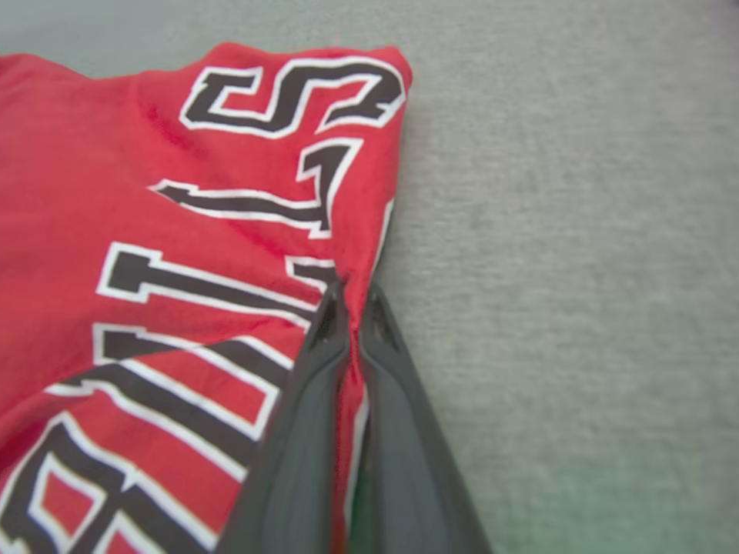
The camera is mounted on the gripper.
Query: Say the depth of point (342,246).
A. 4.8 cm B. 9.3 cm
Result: B
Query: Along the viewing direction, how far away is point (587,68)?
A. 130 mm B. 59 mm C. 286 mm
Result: A
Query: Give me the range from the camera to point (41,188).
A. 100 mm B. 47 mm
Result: A
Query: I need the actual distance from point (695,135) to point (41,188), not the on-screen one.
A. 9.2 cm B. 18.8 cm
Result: B
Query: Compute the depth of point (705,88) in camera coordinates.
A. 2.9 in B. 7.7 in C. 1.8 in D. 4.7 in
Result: D
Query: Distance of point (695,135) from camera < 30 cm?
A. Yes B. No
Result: A
